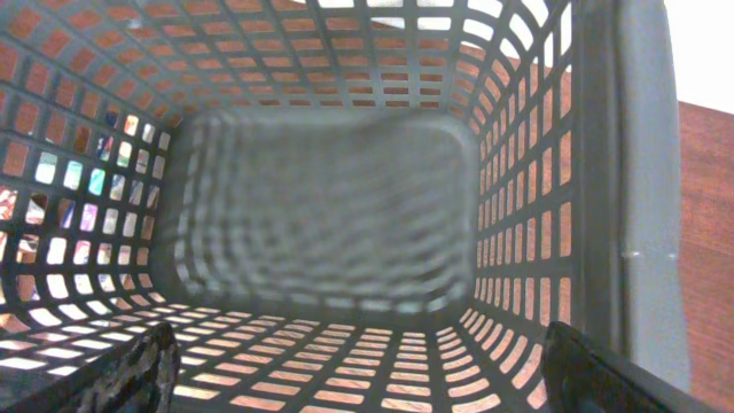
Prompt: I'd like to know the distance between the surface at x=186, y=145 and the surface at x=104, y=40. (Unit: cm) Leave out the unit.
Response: 14.5

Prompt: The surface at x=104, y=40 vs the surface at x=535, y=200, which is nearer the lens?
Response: surface at x=535, y=200

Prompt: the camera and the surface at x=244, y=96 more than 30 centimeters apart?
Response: Yes.

